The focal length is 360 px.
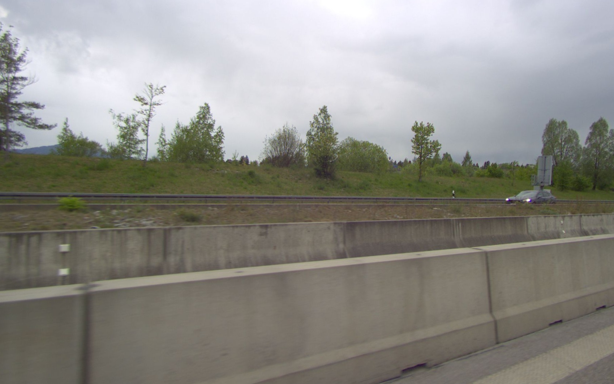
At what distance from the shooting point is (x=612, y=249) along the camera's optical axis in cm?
516

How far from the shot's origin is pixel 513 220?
1065cm

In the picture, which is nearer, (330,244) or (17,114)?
(330,244)

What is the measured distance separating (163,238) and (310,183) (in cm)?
2629

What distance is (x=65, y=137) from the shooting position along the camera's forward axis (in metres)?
27.5

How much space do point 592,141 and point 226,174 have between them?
8016cm

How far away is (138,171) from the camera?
24481 mm

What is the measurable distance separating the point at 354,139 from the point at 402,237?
45.9 meters

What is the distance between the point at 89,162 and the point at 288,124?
18.0 meters

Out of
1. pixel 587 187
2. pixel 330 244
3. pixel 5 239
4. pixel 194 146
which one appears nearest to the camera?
pixel 5 239

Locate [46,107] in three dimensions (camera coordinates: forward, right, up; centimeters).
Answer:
(2732, -1975, 614)

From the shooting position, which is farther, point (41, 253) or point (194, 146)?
point (194, 146)

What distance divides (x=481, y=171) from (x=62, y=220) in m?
79.0

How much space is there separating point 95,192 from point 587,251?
876 inches

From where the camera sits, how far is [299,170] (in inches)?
1355

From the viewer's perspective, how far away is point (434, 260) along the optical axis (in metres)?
7.75

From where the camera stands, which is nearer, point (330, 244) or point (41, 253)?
point (41, 253)

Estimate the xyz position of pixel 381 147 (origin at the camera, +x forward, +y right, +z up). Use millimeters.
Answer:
(52017, 10965, 6234)

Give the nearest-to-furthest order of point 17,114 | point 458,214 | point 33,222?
point 33,222
point 458,214
point 17,114

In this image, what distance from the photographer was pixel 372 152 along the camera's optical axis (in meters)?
44.5

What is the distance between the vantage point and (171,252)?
564 cm

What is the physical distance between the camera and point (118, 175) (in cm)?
2335

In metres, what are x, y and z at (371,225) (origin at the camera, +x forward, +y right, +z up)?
(7.82, 1.43, -0.71)
